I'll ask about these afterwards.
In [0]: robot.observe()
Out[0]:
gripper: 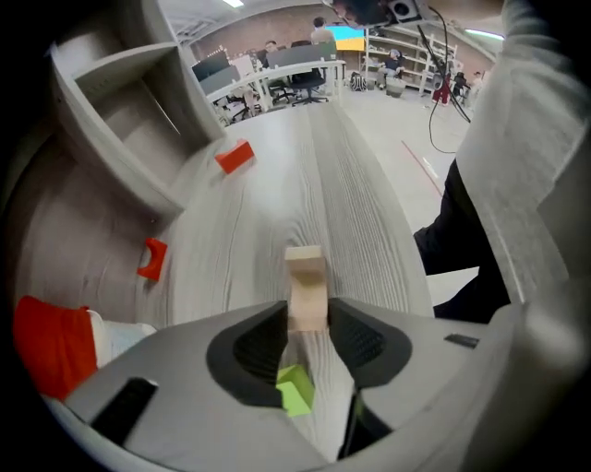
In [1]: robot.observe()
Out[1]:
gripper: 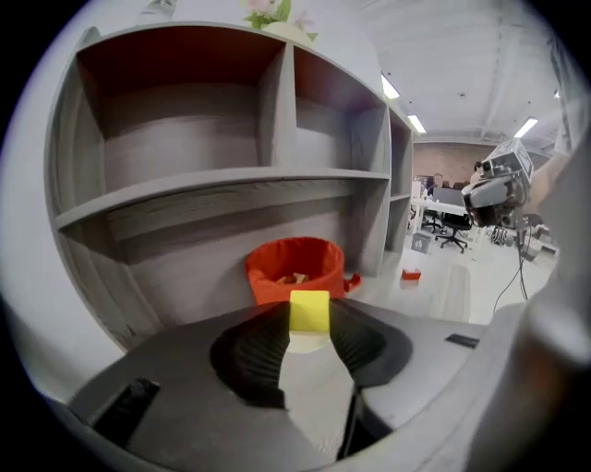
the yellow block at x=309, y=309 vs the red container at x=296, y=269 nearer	yellow block
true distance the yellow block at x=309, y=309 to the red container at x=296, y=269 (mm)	262
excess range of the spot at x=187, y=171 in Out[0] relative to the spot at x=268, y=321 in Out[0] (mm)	167
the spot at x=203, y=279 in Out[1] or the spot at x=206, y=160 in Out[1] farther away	spot at x=203, y=279 in Out[1]
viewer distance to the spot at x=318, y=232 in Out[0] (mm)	134
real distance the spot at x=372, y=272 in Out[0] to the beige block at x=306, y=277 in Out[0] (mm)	57
